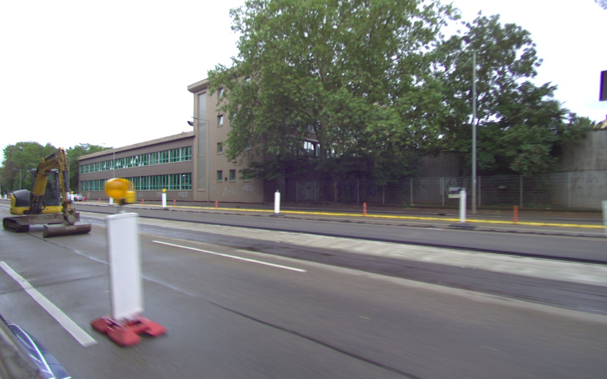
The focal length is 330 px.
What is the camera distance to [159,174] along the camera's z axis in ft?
181

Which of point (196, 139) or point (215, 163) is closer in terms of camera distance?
point (215, 163)

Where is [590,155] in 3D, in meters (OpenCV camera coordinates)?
(17.79, -2.07, 20.71)

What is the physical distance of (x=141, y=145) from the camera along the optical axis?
5925cm

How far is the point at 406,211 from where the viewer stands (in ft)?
80.9

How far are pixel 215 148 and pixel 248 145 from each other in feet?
40.4

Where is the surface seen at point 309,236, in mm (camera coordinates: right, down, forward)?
(196, 1478, 10691)

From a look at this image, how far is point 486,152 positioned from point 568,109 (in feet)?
16.7

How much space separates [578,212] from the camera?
2013 centimetres

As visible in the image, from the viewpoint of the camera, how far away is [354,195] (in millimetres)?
36114

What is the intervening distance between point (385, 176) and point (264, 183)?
51.3 ft

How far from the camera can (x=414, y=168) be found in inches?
1196

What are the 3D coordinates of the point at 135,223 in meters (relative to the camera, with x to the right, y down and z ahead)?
(-8.59, 1.68, 16.72)

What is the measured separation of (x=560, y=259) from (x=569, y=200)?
19.2 m

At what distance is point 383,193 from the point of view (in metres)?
30.5

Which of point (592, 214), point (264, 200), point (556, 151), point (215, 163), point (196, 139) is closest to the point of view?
point (592, 214)

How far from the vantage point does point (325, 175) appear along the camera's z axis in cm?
3369

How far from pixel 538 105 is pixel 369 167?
1408cm

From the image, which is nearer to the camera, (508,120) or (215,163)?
(508,120)

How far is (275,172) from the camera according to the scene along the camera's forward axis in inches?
1374

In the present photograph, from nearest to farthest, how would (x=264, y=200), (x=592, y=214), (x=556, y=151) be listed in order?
(x=592, y=214) → (x=556, y=151) → (x=264, y=200)

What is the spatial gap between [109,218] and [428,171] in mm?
26021

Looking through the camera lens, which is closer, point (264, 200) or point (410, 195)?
point (410, 195)
